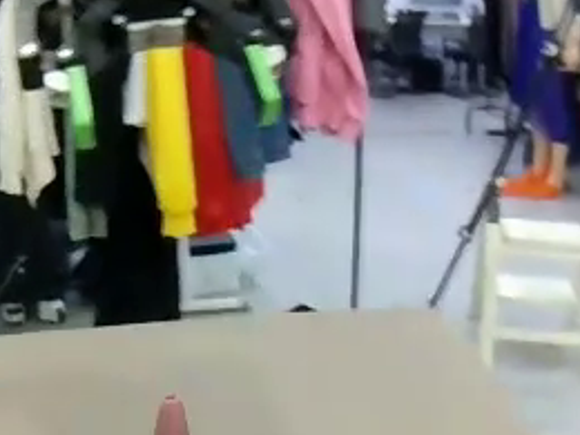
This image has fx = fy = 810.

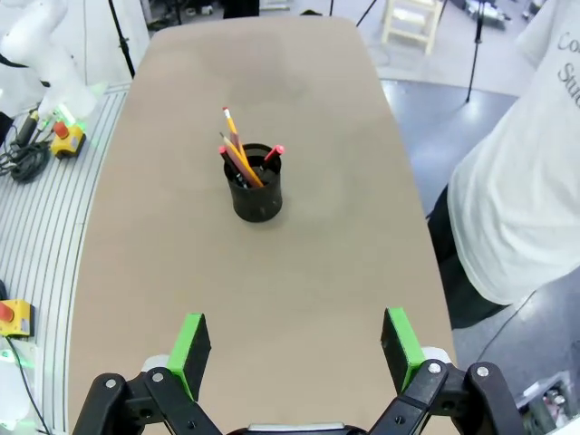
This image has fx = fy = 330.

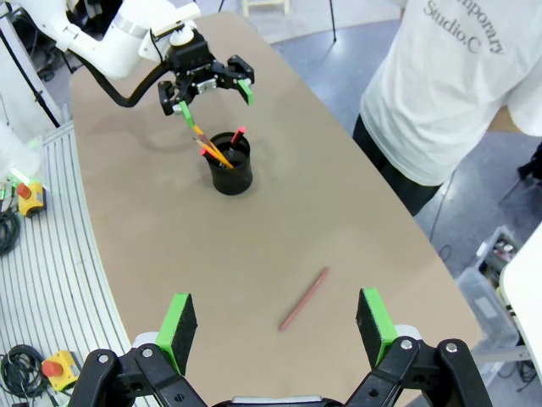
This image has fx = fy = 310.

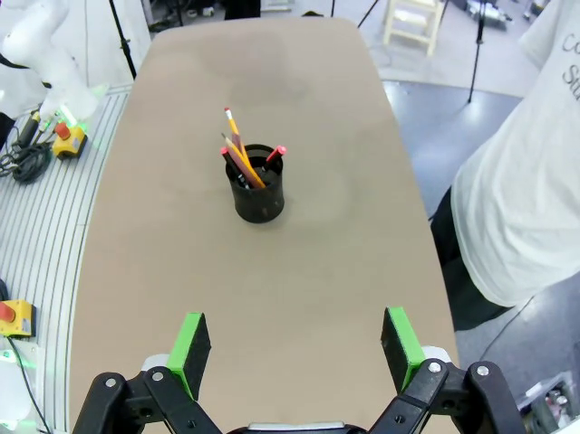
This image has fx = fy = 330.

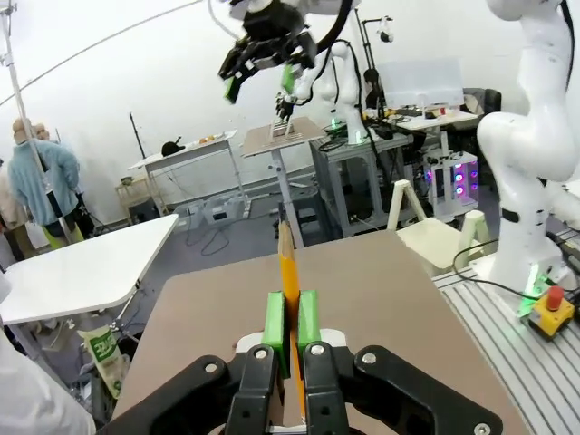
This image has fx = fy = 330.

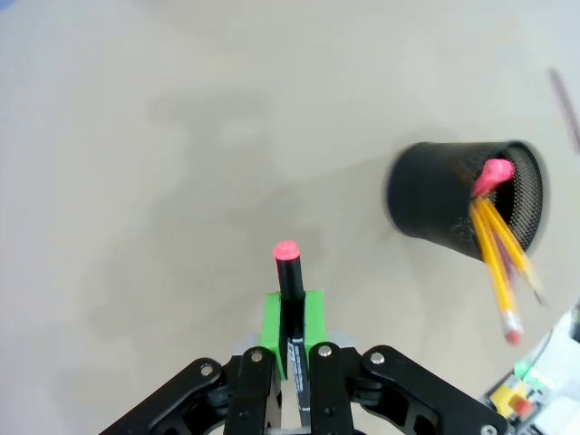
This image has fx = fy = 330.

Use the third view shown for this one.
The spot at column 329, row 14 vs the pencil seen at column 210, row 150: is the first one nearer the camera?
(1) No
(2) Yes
1

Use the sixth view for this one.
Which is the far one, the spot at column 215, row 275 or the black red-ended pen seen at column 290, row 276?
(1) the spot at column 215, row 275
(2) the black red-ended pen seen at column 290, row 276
1

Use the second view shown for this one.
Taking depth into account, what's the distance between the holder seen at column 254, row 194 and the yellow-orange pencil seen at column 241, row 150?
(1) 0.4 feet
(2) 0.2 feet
2

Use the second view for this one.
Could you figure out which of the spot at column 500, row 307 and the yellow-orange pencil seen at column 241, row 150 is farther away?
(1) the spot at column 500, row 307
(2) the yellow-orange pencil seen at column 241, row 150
1

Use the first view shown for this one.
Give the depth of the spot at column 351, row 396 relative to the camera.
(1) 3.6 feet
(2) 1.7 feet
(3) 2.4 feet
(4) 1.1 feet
3

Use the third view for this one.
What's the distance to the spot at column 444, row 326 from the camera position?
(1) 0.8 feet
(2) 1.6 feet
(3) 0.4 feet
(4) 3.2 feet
2

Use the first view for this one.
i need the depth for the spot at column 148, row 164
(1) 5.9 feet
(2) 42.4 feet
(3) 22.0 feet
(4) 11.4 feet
1

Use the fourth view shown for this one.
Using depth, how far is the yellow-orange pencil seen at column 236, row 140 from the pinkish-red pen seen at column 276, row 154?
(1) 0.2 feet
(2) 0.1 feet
1

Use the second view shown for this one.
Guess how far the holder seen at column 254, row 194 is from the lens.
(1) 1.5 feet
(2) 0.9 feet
1

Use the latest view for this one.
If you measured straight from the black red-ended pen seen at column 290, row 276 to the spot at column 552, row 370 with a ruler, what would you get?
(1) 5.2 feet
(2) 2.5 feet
2

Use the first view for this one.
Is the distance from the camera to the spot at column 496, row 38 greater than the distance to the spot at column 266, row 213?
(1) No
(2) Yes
2

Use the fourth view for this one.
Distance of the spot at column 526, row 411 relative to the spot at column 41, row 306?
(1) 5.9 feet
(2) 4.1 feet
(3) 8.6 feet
1

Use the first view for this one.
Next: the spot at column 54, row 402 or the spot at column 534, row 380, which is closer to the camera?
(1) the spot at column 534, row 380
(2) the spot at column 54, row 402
2

